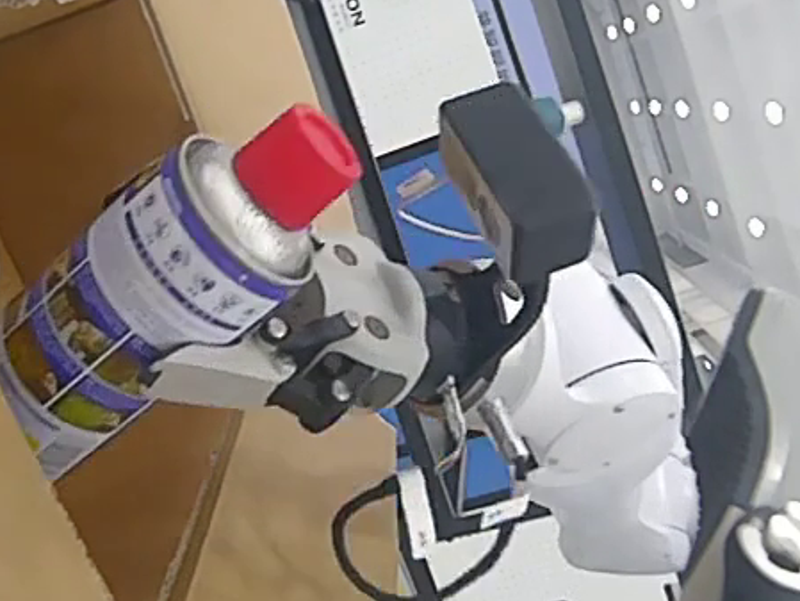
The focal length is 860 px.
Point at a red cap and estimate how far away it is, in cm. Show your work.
Pixel: (293, 170)
Opposite edges: (255, 202), (340, 129)
Size in the image = sqrt((340 - 255)^2 + (202 - 129)^2) = 112 px
Actual size ≈ 3.6 cm
Depth = focal length * actual size / size in the image = 860 * 3.6 / 112 = 27.6 cm
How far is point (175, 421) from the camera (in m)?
0.470
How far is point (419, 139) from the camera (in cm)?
327.8
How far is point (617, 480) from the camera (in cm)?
40.7
